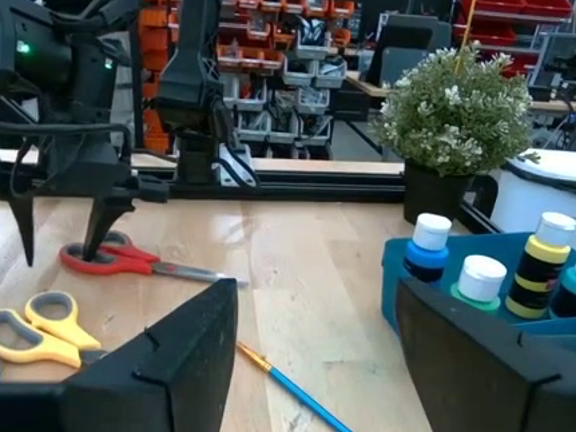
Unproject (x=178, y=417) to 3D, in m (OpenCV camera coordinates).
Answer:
(-0.016, 0.029, 0.062)

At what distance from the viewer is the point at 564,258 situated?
38.4 centimetres

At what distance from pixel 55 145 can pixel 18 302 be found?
0.145m

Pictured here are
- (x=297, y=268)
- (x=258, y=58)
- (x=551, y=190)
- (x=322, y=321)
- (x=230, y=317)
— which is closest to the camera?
(x=230, y=317)

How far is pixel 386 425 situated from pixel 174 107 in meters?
0.421

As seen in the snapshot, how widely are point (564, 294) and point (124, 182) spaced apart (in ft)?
1.234

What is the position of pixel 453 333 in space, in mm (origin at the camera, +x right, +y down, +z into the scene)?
(30, 21, 79)

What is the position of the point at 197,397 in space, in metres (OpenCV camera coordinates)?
(-0.015, 0.030, 0.071)

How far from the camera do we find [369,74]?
2.241m

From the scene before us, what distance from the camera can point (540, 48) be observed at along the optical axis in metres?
3.322

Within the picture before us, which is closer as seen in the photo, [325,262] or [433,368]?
[433,368]

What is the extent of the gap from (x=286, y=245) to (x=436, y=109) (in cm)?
22.9

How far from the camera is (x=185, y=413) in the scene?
0.214 ft

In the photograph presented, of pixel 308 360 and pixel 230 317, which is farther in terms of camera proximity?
pixel 308 360

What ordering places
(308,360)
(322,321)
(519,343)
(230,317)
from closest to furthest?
(519,343), (230,317), (308,360), (322,321)

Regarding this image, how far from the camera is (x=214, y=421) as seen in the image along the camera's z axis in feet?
0.272

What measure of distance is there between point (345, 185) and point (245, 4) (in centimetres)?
167.6

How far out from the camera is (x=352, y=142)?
3.647 meters

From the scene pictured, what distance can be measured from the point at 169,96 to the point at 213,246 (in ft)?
0.638

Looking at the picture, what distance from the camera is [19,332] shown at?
329mm

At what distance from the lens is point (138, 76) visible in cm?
243.0

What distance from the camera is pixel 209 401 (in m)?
0.078

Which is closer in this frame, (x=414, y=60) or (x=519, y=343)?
(x=519, y=343)
